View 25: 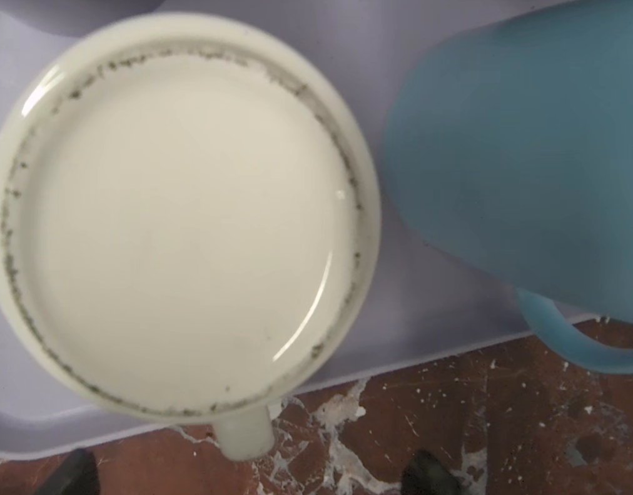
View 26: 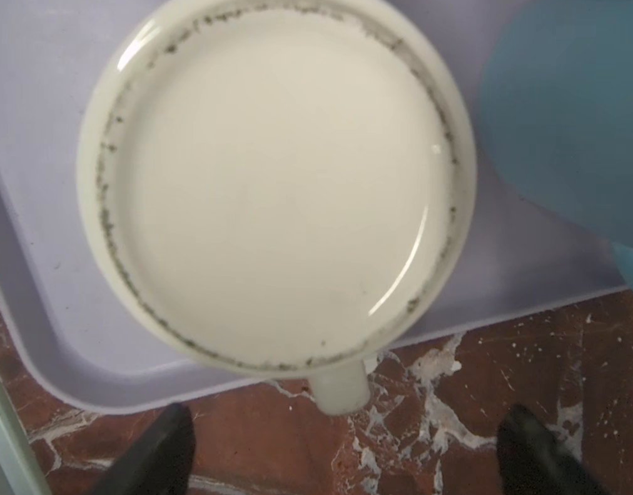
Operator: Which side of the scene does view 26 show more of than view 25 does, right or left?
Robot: left
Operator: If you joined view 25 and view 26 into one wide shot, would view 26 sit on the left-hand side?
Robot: yes
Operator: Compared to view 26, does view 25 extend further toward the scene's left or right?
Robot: right
